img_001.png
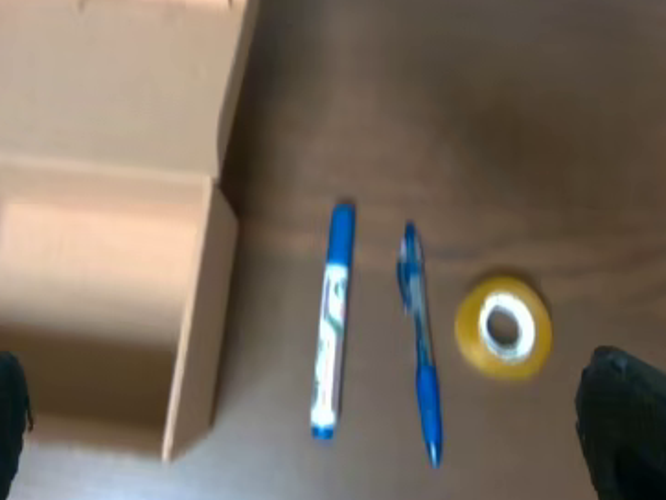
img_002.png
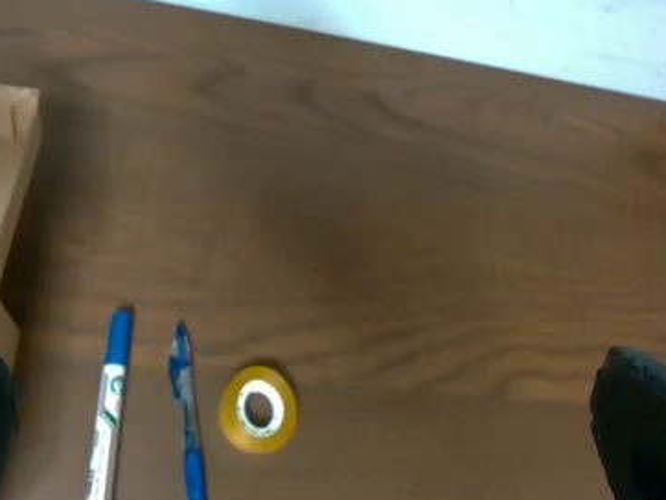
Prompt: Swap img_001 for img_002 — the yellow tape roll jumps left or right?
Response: left

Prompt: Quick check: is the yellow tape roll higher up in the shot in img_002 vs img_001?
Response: no

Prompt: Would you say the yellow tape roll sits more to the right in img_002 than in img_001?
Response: no

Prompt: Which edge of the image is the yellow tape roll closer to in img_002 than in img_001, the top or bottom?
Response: bottom

